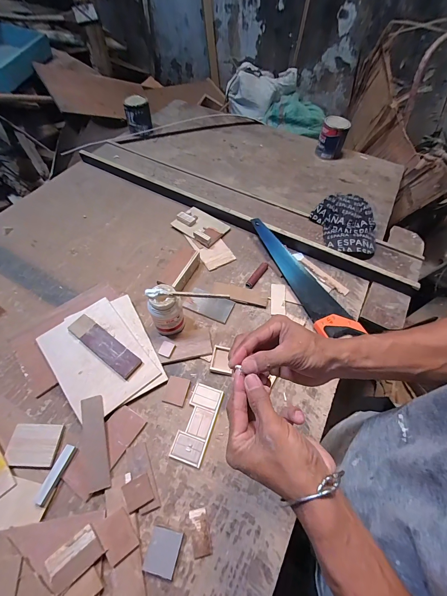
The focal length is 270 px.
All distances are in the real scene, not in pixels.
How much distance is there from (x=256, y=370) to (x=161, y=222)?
0.781 m

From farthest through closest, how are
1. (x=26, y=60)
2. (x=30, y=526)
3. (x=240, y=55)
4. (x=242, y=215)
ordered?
(x=240, y=55) > (x=26, y=60) > (x=242, y=215) > (x=30, y=526)

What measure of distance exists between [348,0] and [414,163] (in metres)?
1.149

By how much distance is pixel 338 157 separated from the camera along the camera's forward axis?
1.205 meters

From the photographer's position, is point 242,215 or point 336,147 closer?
point 242,215

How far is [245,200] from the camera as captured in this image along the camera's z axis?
1.002m

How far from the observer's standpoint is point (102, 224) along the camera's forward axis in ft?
3.143

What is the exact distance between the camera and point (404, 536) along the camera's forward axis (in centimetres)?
24.3

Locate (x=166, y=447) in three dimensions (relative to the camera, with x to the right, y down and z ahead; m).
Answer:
(-0.118, 0.314, 0.565)

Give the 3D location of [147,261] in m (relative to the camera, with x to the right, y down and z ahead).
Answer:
(-0.243, -0.115, 0.861)

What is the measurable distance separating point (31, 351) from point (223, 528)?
1.908 feet

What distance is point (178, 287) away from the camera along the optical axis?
0.788 metres

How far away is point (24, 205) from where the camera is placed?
1.012 metres

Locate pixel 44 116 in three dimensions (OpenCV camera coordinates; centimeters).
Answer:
(-100.4, -102.3, 152.0)

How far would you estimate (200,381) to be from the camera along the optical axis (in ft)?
2.104

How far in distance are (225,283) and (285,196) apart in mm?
511

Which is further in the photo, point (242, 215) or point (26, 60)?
point (26, 60)

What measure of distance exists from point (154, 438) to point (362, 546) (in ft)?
1.481

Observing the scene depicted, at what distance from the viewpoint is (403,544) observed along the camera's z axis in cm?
24.5

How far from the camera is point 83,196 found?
3.479ft

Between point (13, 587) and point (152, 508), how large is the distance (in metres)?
0.218

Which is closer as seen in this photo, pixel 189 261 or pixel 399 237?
pixel 189 261

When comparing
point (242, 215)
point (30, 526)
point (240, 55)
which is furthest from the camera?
point (240, 55)
